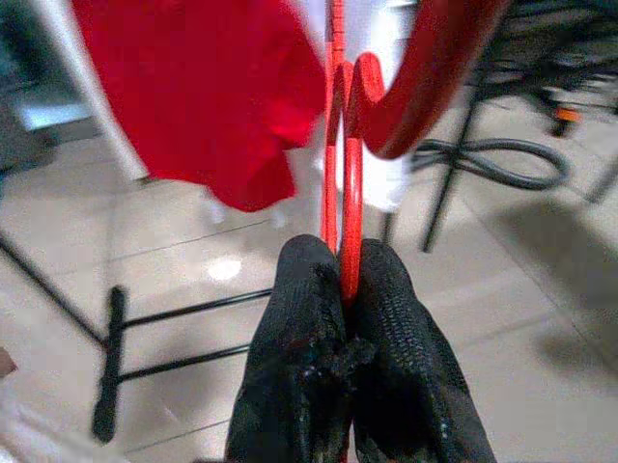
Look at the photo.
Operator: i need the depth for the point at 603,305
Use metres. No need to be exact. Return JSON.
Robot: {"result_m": 0.91}
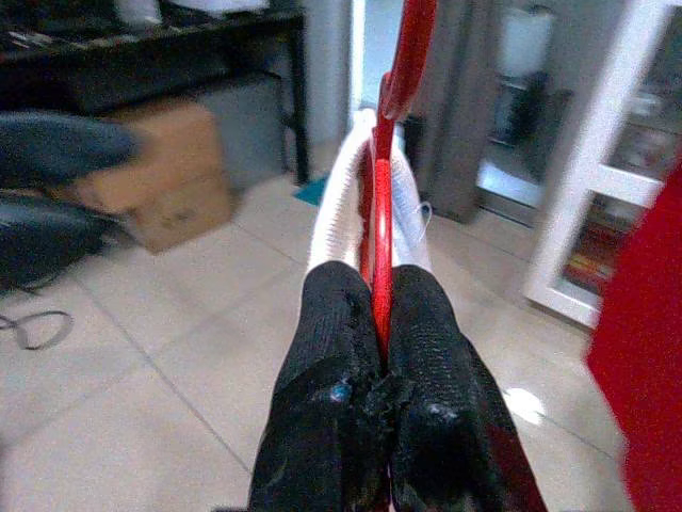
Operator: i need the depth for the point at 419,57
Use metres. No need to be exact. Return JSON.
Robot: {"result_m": 0.08}
